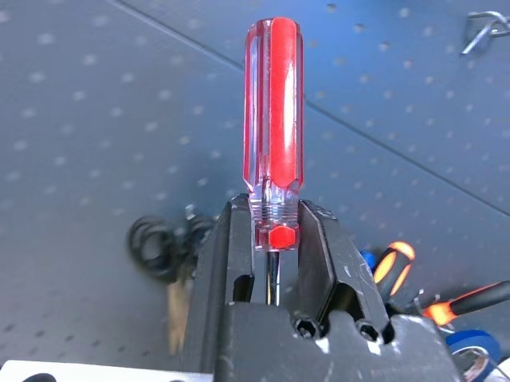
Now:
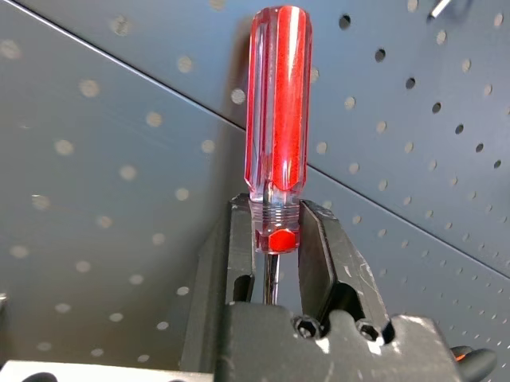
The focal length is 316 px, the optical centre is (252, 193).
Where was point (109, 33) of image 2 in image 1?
hidden
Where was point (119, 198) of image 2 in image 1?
hidden
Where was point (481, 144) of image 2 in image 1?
out of view
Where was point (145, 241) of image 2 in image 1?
hidden
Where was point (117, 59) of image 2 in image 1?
hidden
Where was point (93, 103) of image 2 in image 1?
hidden
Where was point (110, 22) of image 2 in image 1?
hidden
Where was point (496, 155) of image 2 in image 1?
out of view
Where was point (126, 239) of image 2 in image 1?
hidden
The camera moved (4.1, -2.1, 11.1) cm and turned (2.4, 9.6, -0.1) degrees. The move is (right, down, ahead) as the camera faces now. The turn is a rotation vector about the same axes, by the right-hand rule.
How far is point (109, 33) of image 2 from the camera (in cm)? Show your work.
In image 1: hidden, so can't triangulate
Depth by eye: about 11.5 cm
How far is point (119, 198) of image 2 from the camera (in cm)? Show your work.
In image 1: hidden, so can't triangulate
Depth by eye: about 13.7 cm
